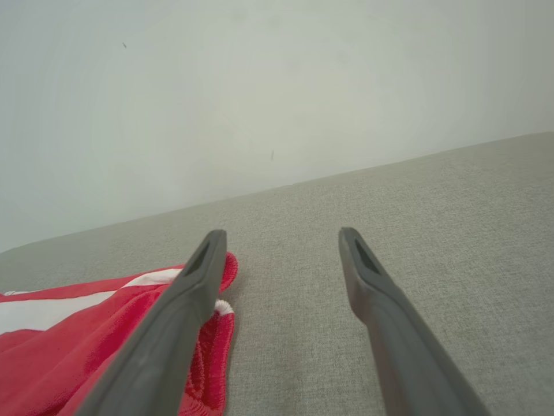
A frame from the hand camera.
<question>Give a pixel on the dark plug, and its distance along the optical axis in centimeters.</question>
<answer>Not in the image</answer>
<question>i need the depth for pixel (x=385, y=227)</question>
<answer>24.2 cm</answer>
